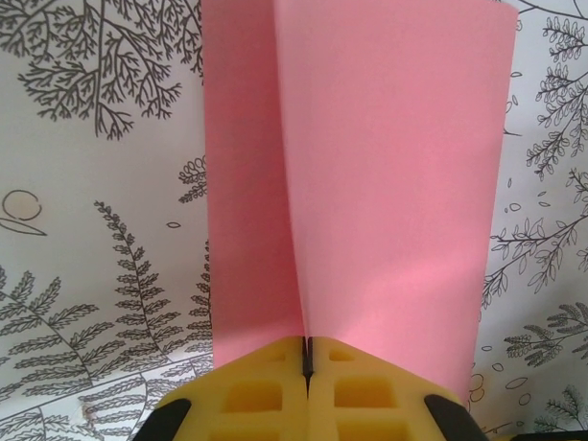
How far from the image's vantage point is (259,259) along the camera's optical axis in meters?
0.105

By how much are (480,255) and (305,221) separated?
0.069 metres

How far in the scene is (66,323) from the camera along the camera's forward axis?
9.5 cm

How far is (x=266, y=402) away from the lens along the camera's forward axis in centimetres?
7.2

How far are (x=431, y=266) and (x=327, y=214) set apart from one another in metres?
0.043

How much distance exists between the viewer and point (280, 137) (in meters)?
0.098

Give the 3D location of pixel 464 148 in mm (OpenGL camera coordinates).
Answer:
(55, 23, -118)

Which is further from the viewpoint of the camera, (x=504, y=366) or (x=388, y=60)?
(x=504, y=366)

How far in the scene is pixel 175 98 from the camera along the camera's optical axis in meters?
0.091

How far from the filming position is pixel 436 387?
66mm

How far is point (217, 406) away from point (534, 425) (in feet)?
0.545

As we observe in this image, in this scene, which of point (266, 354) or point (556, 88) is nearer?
point (266, 354)

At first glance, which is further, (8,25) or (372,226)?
(372,226)

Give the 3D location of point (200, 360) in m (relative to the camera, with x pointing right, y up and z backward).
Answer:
(-0.027, -0.040, -0.108)

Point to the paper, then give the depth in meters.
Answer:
(393, 180), 0.112 meters

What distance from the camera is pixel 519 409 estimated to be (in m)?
0.157

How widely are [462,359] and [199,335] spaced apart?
9.8cm

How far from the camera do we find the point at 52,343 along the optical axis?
95 millimetres
